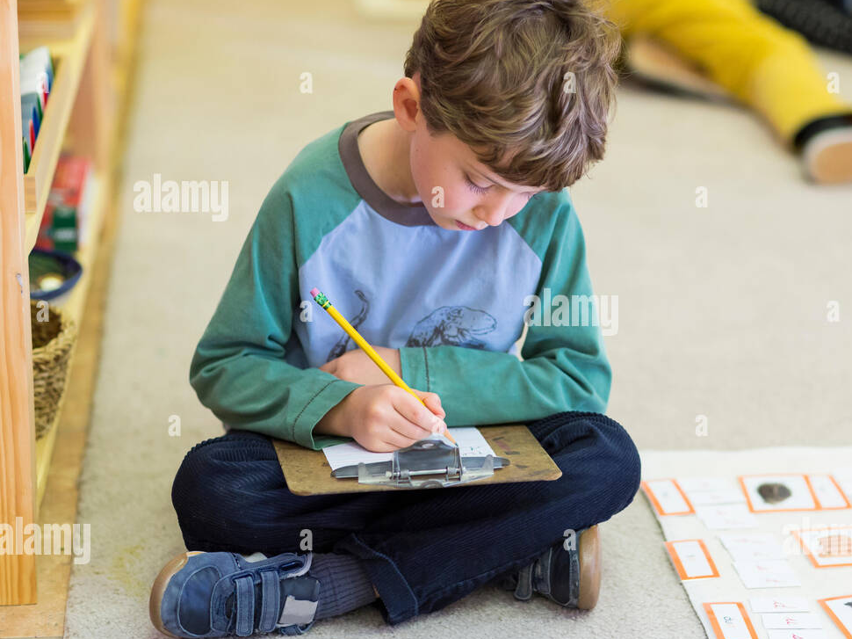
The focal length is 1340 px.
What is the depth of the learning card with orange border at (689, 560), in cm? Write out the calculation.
Edge pixels: (666, 542), (719, 576)
Real size ≈ 6.3 cm
Size in the image = sqrt((719 - 666)^2 + (576 - 542)^2) = 63 px
Distance from the camera = focal length * real size / size in the image = 1340 * 6.3 / 63 = 134.0 cm
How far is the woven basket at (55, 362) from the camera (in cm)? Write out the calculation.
Edge pixels: (37, 301), (42, 439)
Real size ≈ 14.3 cm
Size in the image = sqrt((42 - 37)^2 + (439 - 301)^2) = 138 px
Distance from the camera = focal length * real size / size in the image = 1340 * 14.3 / 138 = 138.9 cm
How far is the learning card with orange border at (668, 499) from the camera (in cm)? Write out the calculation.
Edge pixels: (642, 483), (693, 512)
Real size ≈ 6.4 cm
Size in the image = sqrt((693 - 642)^2 + (512 - 483)^2) = 59 px
Distance from the camera = focal length * real size / size in the image = 1340 * 6.4 / 59 = 145.4 cm
